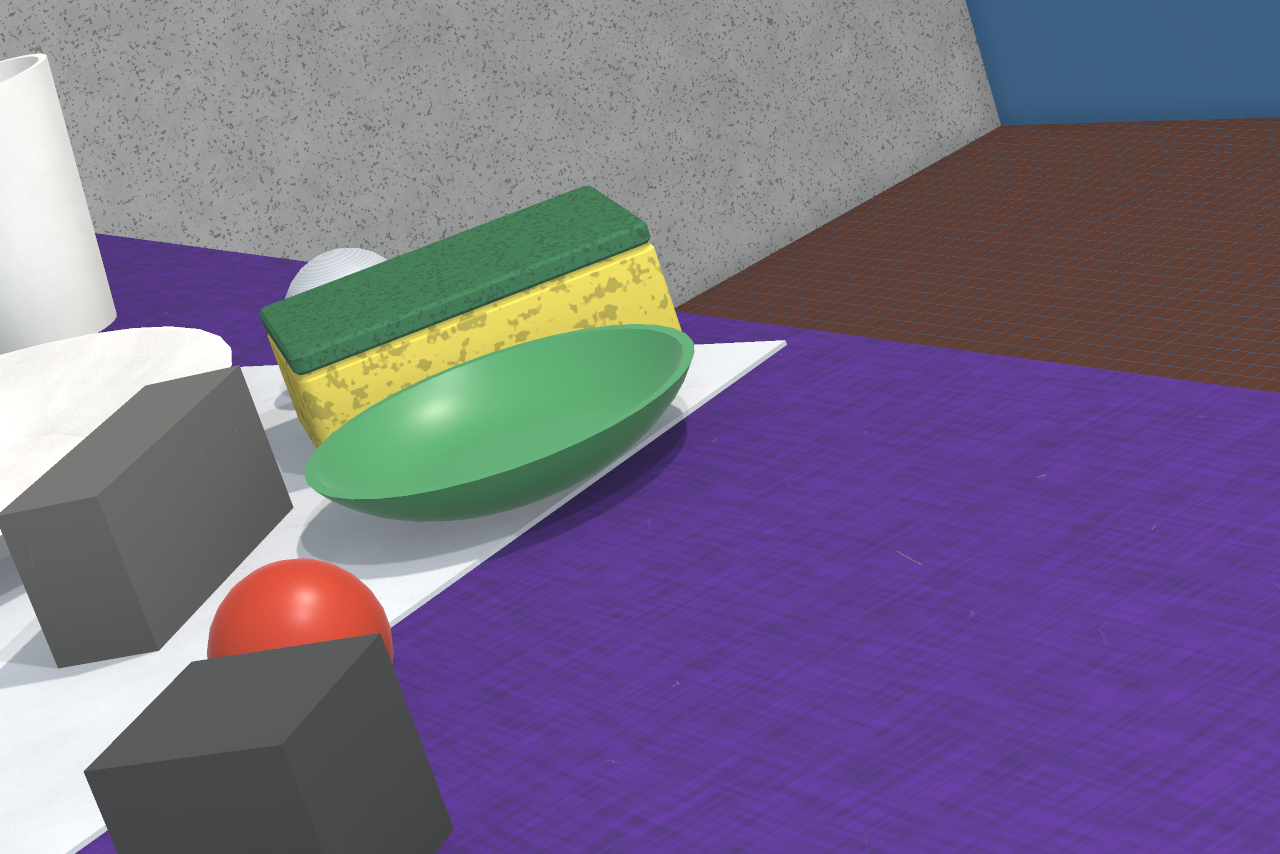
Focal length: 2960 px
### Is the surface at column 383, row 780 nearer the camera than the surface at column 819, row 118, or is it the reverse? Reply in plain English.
The surface at column 383, row 780 is the nearer one.

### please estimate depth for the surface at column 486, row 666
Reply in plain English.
Approximately 0.650 m.

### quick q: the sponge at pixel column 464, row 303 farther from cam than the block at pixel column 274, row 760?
Yes.

